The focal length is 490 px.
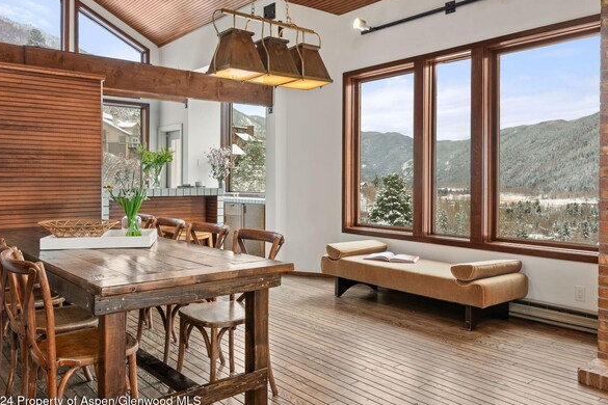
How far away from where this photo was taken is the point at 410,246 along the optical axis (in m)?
5.51

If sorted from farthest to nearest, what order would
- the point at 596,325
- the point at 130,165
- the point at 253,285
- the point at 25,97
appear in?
the point at 130,165 → the point at 25,97 → the point at 596,325 → the point at 253,285

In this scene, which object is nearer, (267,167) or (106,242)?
(106,242)

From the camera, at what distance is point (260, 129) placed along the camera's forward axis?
8.14 m

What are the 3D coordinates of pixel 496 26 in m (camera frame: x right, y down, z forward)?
(1.85, -1.69, 4.71)

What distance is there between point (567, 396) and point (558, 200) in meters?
2.08

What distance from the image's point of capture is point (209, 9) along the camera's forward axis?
23.5 feet

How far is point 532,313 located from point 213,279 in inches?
130

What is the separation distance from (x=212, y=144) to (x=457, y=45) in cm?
489

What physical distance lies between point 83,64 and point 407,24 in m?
3.76

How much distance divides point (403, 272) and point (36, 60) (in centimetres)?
458

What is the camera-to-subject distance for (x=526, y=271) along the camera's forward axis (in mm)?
4482

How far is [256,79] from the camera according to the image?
3.34 meters

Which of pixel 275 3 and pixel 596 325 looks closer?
pixel 596 325

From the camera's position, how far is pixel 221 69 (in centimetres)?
306

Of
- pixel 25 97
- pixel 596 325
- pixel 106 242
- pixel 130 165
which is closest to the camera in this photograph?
pixel 106 242

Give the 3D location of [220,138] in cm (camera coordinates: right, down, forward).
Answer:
(-146, -113, 868)

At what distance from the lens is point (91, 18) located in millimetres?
8042

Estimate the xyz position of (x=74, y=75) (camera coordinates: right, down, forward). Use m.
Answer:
(-2.61, -1.44, 5.60)

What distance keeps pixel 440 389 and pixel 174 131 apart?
23.8ft

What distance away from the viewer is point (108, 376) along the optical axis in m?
2.09

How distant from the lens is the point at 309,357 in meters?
3.48
